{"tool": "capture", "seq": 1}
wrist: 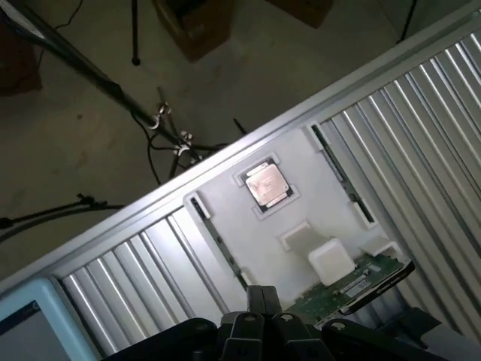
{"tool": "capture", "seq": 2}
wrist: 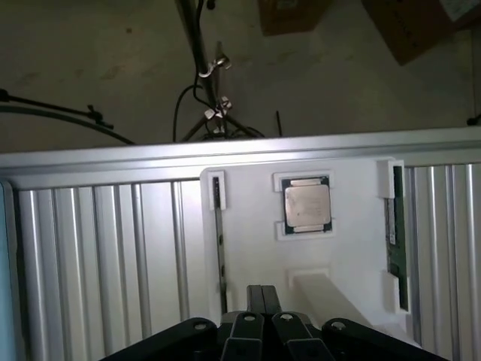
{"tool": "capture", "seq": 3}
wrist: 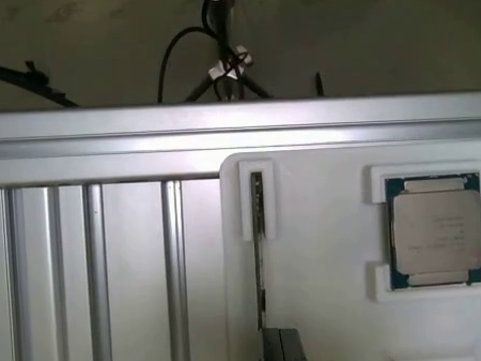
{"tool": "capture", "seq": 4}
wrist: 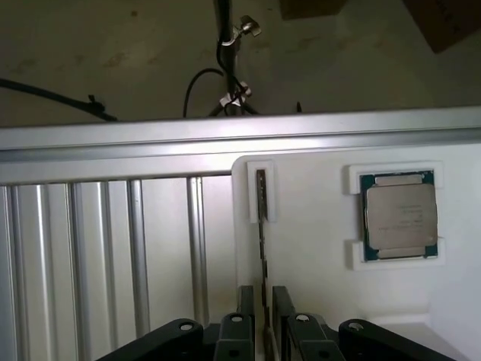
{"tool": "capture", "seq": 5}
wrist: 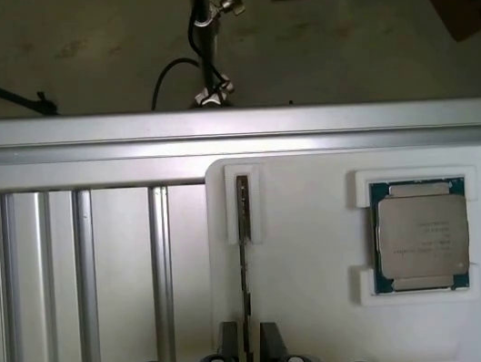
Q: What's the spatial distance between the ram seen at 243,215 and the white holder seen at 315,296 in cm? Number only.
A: 6.1
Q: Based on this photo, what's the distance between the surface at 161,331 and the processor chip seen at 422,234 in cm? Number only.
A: 13.8
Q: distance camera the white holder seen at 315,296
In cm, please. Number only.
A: 17.8
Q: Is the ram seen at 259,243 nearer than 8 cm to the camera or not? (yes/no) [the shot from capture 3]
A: No
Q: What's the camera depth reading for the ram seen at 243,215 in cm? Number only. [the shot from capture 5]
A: 15.6
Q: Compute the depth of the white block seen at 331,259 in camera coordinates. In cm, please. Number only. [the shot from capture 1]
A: 22.7
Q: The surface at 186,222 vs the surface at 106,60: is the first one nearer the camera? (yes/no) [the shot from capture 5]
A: Yes
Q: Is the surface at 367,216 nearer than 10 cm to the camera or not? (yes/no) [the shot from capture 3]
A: No
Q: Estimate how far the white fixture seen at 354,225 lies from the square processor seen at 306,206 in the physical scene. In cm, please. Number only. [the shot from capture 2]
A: 5.6
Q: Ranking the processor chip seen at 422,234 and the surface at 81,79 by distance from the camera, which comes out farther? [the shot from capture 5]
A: surface at 81,79
